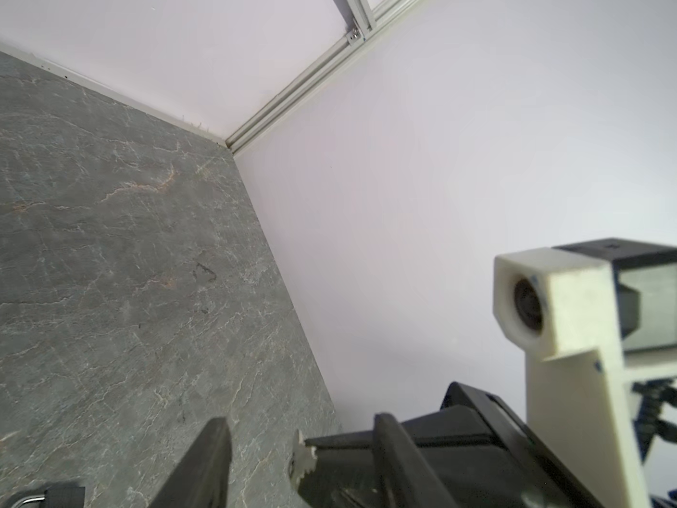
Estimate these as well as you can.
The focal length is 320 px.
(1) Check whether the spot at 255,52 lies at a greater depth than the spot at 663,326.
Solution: Yes.
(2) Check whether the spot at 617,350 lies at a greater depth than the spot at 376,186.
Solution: No.
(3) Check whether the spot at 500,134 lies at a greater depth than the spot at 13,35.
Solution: Yes.
